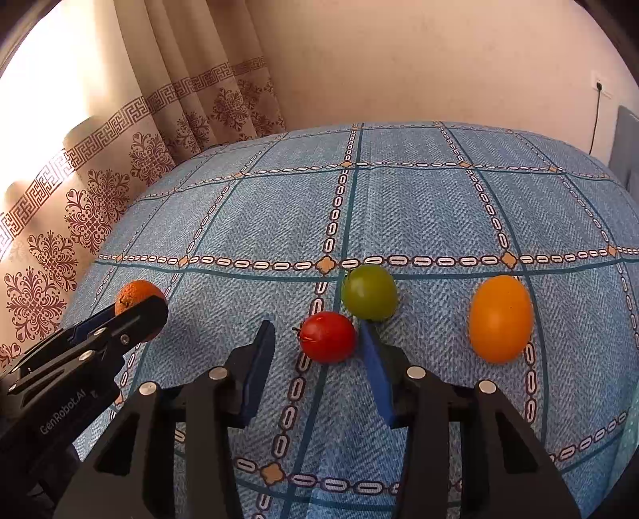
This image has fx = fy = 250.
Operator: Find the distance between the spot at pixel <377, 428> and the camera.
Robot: 4 inches
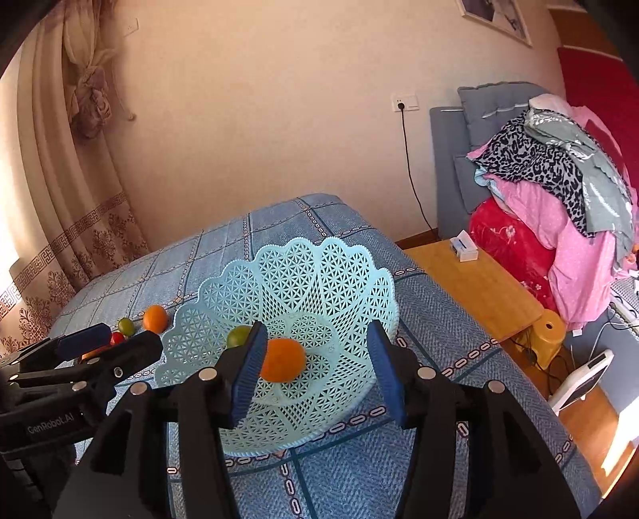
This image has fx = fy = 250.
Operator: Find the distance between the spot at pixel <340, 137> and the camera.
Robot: 44 inches
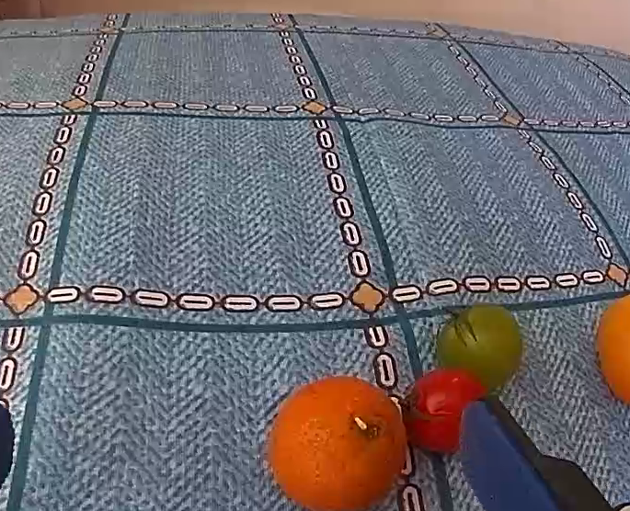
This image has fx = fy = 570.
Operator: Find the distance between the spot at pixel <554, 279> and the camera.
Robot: 9 inches
